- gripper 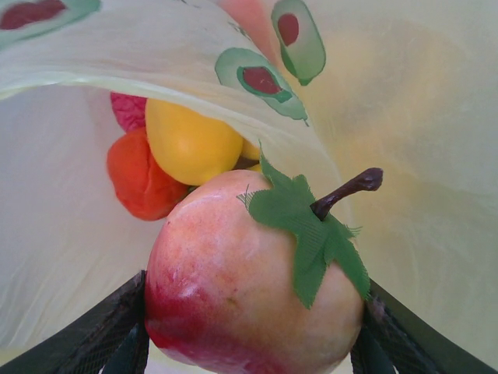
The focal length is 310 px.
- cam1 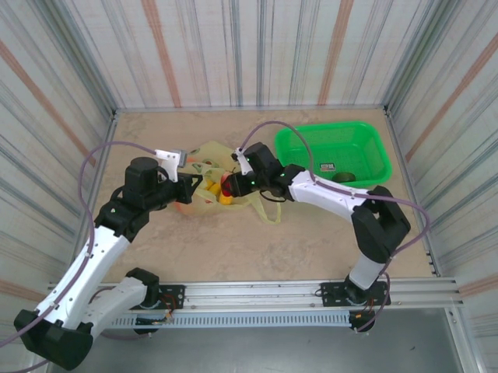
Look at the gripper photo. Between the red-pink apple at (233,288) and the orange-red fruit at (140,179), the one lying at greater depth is the orange-red fruit.
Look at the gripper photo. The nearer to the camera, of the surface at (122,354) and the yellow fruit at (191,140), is the surface at (122,354).
